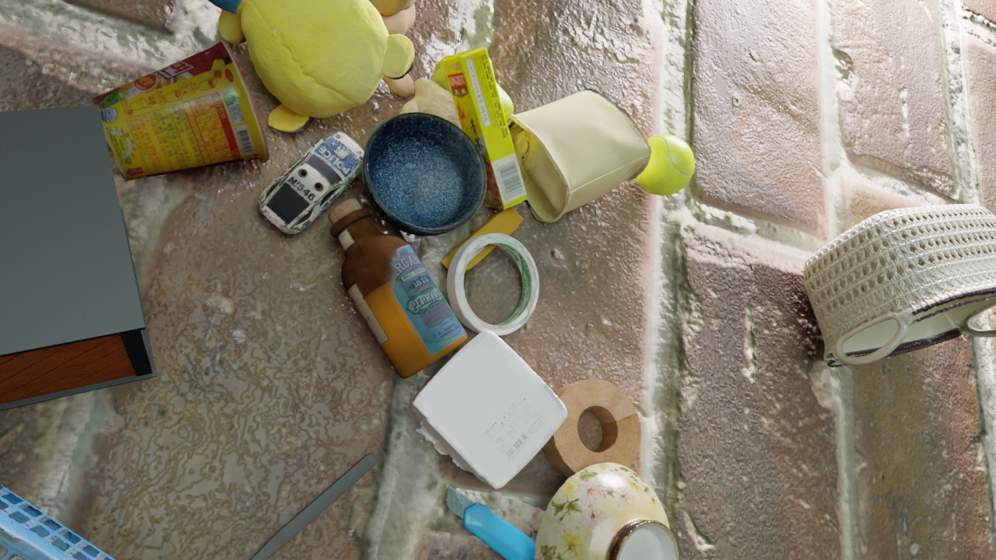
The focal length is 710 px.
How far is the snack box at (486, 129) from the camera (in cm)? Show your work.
Endpoints: (455, 53), (517, 204)
Actual size ~ 15.5 cm
Size in pixels = sqrt((517 - 455)**2 + (204 - 53)**2) = 163 px
Distance = focal length * actual size / size in pixels = 710 * 15.5 / 163 = 67.5 cm
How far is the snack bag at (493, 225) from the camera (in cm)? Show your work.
Endpoints: (445, 269), (516, 211)
Actual size ~ 8.8 cm
Size in pixels = sqrt((516 - 445)**2 + (269 - 211)**2) = 92 px
Distance = focal length * actual size / size in pixels = 710 * 8.8 / 92 = 67.9 cm
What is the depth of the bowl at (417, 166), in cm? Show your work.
Endpoints: (362, 174), (486, 174)
Actual size ~ 11.3 cm
Size in pixels = 486 - 362 = 124 px
Distance = focal length * actual size / size in pixels = 710 * 11.3 / 124 = 64.7 cm
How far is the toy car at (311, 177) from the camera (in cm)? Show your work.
Endpoints: (270, 222), (355, 141)
Actual size ~ 10.4 cm
Size in pixels = sqrt((355 - 270)**2 + (222 - 141)**2) = 117 px
Distance = focal length * actual size / size in pixels = 710 * 10.4 / 117 = 63.1 cm
